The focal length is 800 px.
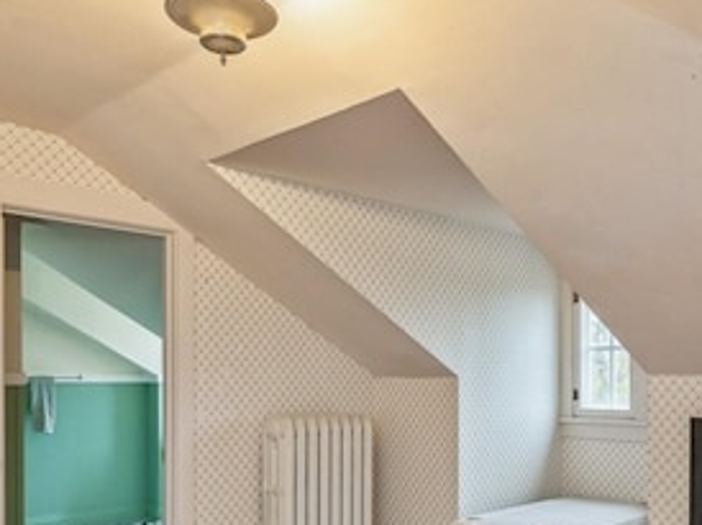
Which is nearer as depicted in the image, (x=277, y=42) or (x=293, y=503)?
(x=277, y=42)

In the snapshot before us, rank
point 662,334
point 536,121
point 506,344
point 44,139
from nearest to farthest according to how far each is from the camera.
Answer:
1. point 536,121
2. point 662,334
3. point 44,139
4. point 506,344

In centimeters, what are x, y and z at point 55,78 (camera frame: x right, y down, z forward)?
(-105, -65, 322)

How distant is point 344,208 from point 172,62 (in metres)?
1.34

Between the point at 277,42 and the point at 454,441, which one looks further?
the point at 454,441

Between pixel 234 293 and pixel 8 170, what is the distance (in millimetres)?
1207

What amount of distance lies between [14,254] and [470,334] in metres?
2.50

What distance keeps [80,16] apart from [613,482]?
3858 millimetres

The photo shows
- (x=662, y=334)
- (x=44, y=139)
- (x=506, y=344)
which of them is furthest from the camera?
(x=506, y=344)

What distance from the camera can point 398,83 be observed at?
2.63 metres

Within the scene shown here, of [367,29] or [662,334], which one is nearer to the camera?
[367,29]

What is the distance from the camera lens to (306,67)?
2755 millimetres

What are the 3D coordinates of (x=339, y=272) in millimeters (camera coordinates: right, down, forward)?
(-37, 64, 4061)

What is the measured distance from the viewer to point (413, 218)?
4437 millimetres

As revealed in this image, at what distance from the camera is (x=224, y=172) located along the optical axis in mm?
3651

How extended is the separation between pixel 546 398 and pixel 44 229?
3.44 metres

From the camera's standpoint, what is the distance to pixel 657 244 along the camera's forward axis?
2.67 m

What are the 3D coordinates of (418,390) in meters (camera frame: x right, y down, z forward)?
(0.42, 0.78, 4.76)

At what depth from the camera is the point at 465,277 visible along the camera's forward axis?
15.2ft

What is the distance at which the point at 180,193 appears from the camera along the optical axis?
3.94 m

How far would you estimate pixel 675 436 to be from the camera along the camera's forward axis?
11.2 feet

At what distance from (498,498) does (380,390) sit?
987 mm

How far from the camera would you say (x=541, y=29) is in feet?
7.10
